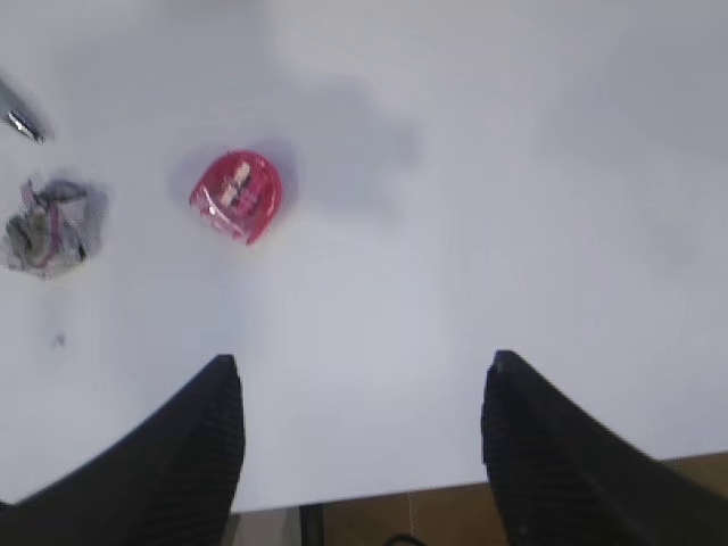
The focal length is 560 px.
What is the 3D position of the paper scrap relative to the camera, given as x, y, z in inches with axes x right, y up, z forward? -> [-5.6, 0.4, 9.9]
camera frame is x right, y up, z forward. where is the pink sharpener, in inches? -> [-2.4, 1.0, 10.3]
